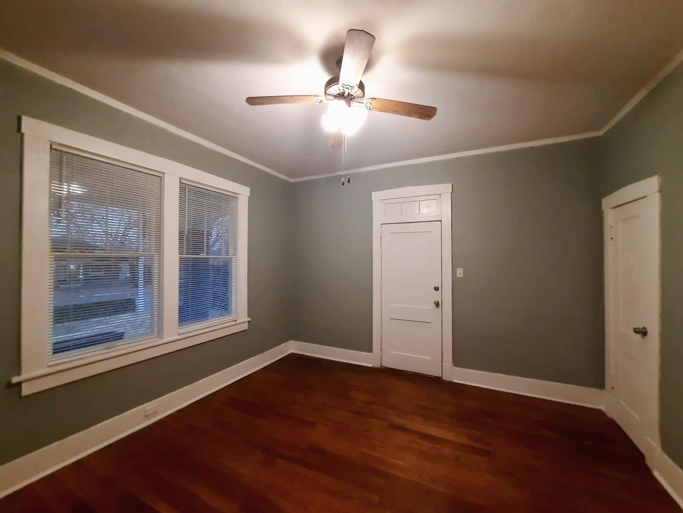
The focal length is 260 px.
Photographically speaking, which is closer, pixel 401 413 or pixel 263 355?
pixel 401 413

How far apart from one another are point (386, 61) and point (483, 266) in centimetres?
234

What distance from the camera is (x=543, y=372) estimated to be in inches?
106

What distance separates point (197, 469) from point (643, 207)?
3.72 meters

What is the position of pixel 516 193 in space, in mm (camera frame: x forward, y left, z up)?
(2850, -1936, 691)

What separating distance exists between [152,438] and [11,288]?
145 cm

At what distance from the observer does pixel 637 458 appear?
1.86 meters

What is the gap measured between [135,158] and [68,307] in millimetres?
1270

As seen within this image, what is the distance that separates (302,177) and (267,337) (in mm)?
2432

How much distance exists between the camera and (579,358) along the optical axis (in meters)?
2.58

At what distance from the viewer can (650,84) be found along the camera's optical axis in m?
1.81

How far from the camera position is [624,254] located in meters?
2.20

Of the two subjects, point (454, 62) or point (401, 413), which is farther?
point (401, 413)

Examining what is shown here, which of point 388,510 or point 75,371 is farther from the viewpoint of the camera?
point 75,371

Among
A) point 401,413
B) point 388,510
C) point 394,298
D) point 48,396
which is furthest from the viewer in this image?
point 394,298

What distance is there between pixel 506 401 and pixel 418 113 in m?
2.84

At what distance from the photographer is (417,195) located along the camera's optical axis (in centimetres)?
329

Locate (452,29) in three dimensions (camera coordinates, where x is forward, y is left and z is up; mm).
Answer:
(1398, -601, 1228)

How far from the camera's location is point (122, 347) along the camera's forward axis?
2145 millimetres

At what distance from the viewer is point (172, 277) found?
2471mm

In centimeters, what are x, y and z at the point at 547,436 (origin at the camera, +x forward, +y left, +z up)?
(211, -168, -147)

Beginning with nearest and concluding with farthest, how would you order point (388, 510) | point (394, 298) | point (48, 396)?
point (388, 510) < point (48, 396) < point (394, 298)

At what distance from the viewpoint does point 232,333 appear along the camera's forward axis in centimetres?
308
